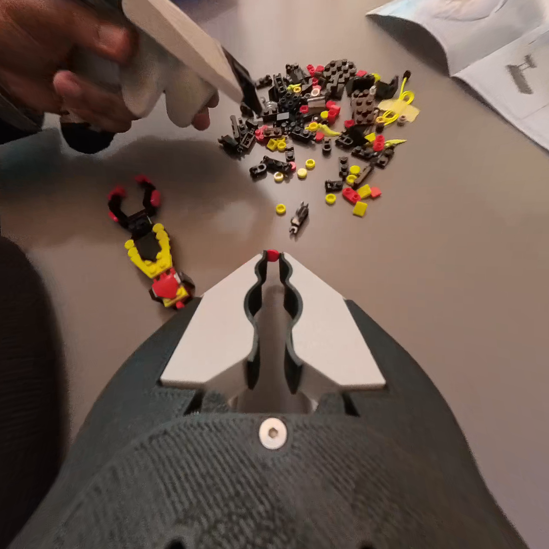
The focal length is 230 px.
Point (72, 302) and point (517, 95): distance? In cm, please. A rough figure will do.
40 cm
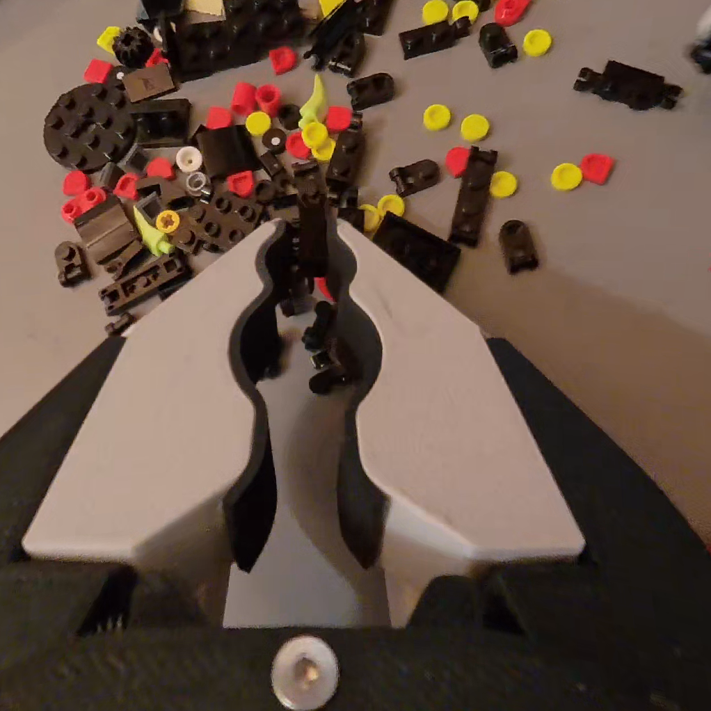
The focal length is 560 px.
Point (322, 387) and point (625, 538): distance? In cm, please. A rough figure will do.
9 cm
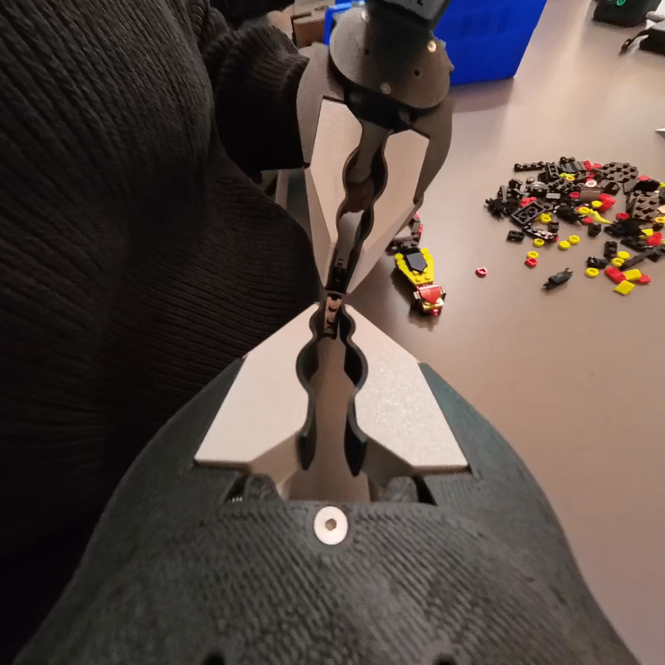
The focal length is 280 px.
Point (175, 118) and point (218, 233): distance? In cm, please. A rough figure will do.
7 cm
